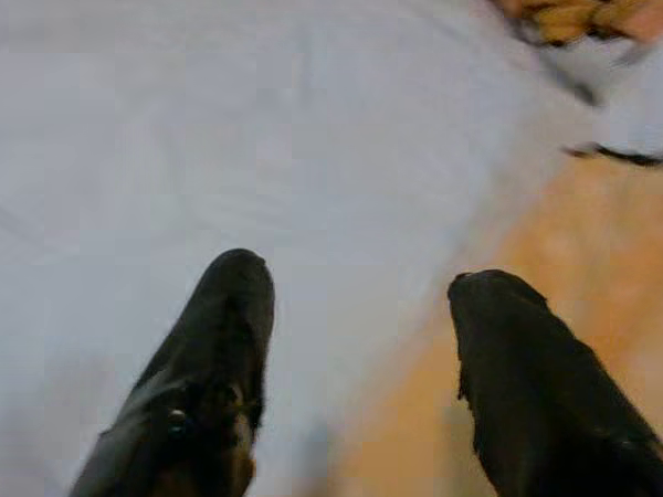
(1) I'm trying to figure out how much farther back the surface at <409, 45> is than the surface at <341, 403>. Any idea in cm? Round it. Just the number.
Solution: 22
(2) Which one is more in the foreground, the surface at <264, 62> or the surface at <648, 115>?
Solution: surface at <648, 115>
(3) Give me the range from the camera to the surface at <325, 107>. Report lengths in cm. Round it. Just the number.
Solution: 32
